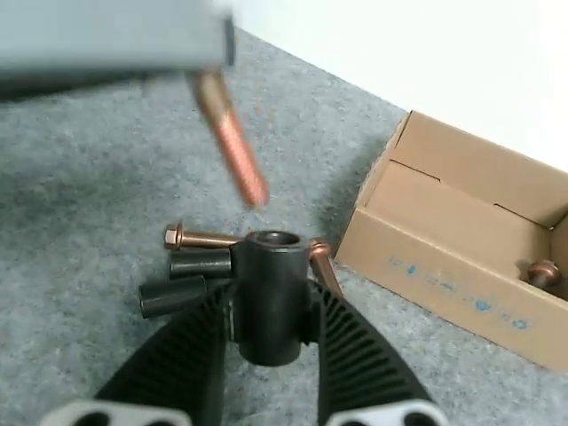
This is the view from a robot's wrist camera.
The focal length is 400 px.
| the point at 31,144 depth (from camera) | 11 in |
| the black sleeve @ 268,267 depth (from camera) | 4 in |
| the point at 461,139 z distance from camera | 13 in |
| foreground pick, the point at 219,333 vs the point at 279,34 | the point at 219,333 |
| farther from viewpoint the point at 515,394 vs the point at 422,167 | the point at 422,167 |
